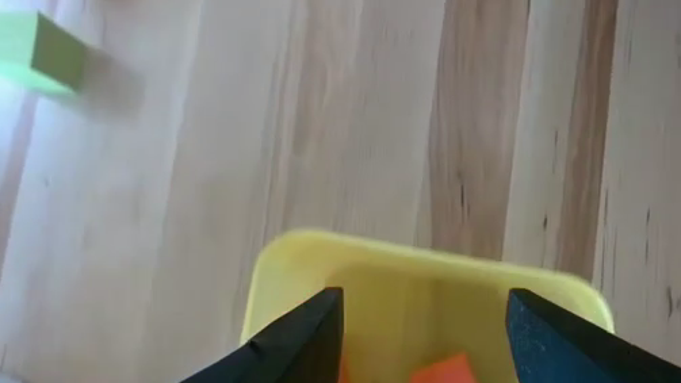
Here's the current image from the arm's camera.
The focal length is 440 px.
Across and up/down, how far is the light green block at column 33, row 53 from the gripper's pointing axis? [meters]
It's 0.191 meters left and 0.066 meters up in the gripper's frame.

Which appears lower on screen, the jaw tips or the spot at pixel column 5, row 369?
The spot at pixel column 5, row 369 is lower in the photo.

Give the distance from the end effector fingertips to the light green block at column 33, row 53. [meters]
Estimated at 0.244 meters.

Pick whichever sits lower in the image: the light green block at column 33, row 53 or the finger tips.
In the image, the finger tips appear lower than the light green block at column 33, row 53.

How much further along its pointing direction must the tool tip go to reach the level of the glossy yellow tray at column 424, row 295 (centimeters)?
The glossy yellow tray at column 424, row 295: 9.7 centimeters.

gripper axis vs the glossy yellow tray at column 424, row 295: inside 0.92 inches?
nope

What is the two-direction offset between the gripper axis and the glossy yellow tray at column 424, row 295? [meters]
Move 0.005 meters right and 0.047 meters down.

